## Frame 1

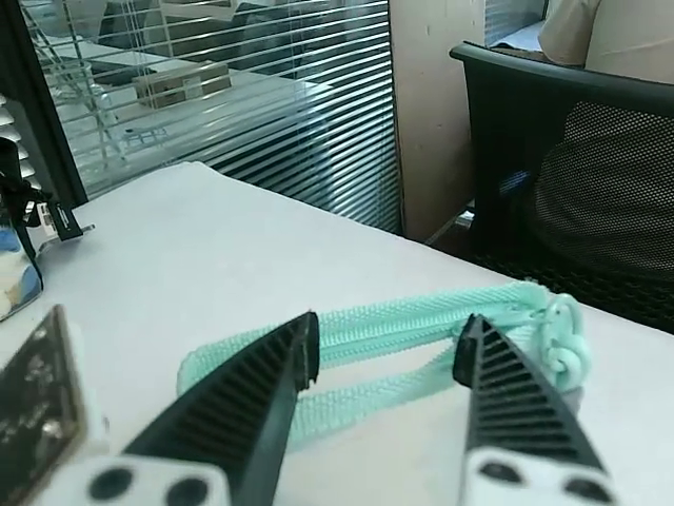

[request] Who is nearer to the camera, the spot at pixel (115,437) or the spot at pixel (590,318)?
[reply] the spot at pixel (115,437)
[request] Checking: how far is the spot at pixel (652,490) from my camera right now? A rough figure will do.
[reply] 12 inches
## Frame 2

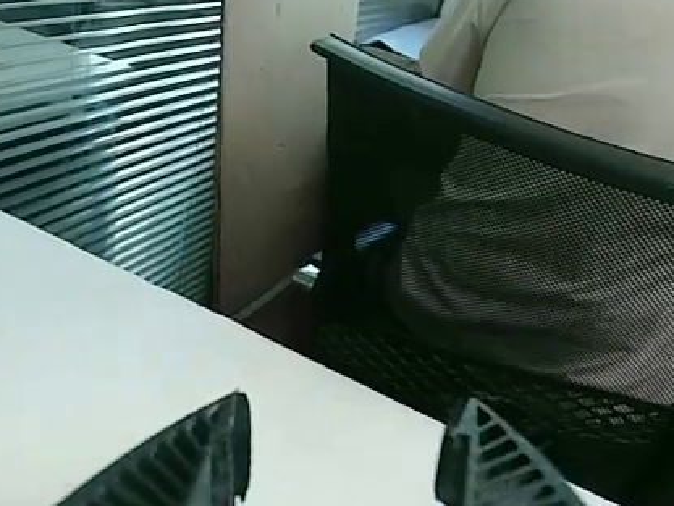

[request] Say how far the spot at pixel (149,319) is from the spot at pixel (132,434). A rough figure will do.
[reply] 5 inches
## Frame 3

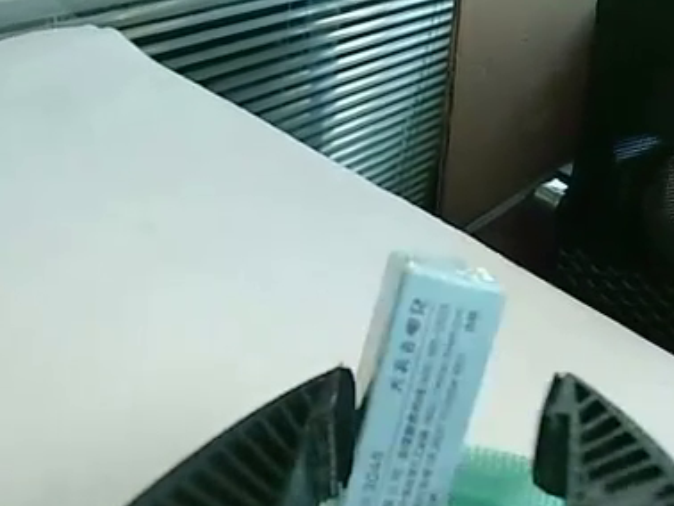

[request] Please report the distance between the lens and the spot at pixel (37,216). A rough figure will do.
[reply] 21 inches
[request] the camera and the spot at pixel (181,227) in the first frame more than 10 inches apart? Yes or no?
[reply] yes
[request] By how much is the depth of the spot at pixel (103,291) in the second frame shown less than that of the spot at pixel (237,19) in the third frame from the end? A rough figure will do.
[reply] 11 inches
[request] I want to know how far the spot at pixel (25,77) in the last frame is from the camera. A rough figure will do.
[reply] 27 inches
